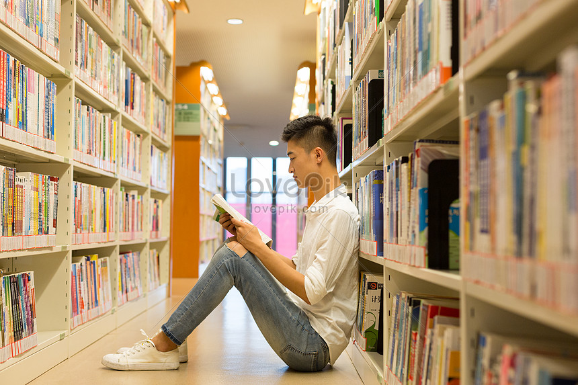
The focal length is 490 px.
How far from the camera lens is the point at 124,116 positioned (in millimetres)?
3037

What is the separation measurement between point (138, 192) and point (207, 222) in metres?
3.77

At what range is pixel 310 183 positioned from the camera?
2.11m

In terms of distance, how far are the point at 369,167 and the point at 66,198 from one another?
1320 millimetres

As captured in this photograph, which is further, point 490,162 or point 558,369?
point 490,162

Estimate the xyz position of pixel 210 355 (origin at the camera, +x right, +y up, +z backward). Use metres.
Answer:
(-0.35, -0.72, -2.18)

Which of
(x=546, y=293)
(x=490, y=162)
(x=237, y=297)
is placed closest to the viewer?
(x=546, y=293)

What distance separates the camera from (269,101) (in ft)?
26.2

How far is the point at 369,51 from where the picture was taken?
1863 mm

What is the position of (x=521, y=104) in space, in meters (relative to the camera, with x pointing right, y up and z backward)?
(0.31, 0.12, -0.66)

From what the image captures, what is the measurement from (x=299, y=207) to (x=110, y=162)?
5.26m

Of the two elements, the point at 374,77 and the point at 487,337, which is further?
the point at 374,77

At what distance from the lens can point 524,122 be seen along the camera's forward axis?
65cm

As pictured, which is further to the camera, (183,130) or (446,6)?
(183,130)

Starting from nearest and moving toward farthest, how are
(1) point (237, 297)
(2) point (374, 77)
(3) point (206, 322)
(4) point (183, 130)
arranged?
(2) point (374, 77) → (3) point (206, 322) → (1) point (237, 297) → (4) point (183, 130)

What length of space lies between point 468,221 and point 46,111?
177cm

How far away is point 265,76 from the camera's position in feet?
22.1

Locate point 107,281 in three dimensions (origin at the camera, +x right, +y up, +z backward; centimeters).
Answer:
(-101, -49, -274)

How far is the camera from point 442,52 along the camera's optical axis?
1022 mm

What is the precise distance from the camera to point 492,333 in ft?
2.77

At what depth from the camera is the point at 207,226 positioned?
24.0ft

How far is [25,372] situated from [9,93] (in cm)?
97

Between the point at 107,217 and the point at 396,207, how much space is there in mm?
1893
